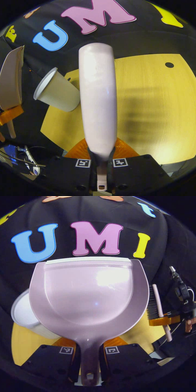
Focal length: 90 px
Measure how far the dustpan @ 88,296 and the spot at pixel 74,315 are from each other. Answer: around 4.4 centimetres
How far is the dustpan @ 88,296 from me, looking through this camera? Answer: around 14.7 centimetres
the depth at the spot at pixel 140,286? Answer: around 14.3 centimetres
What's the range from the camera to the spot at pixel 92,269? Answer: around 14.8 centimetres
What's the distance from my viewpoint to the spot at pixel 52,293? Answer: around 14.1 centimetres
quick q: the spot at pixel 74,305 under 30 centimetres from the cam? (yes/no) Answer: yes
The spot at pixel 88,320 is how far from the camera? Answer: around 13.8 centimetres
